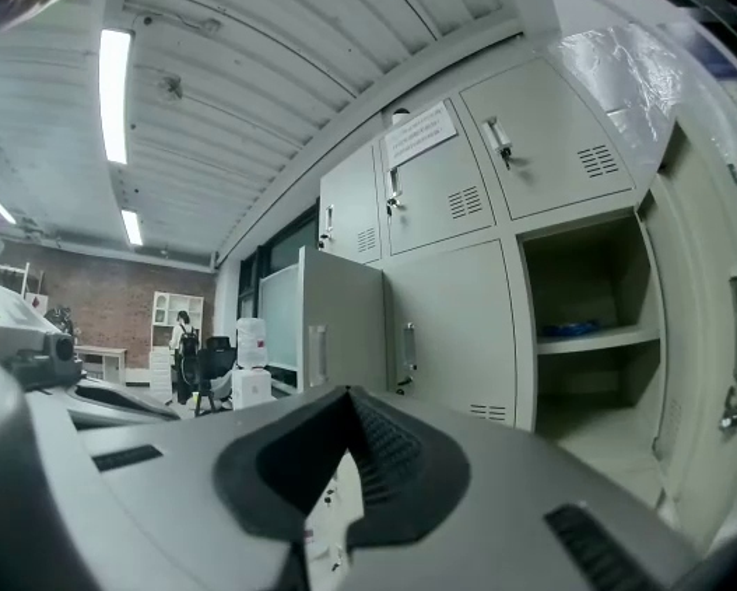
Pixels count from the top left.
1. Taking 0.59 m as the threshold, is the surface at [435, 254] beyond it from the camera? Yes or no?
no
2. How far is the surface at [471, 390] from me, looking through this camera? Roughly is fine.
0.38 m
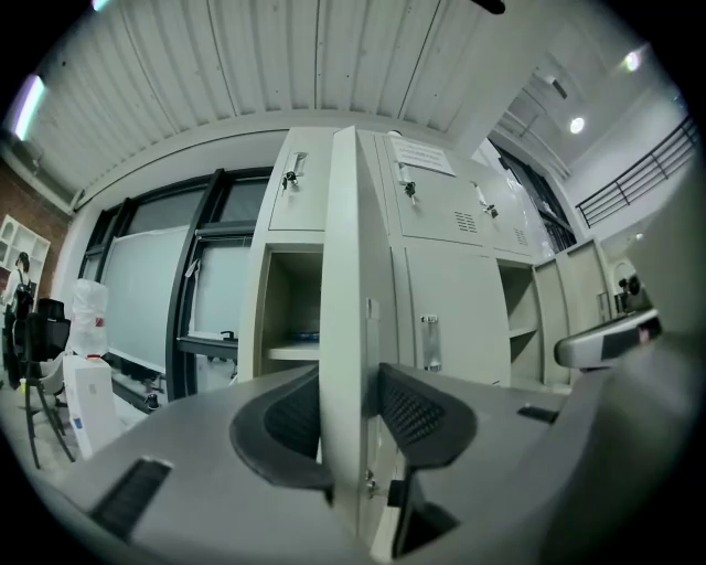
3. Taking 0.4 m as the threshold, is the surface at [224, 364] beyond it from the camera? Yes or no?
yes
4. How far is the surface at [489, 312] from me, looking through this camera? Roughly is fine.
0.33 m
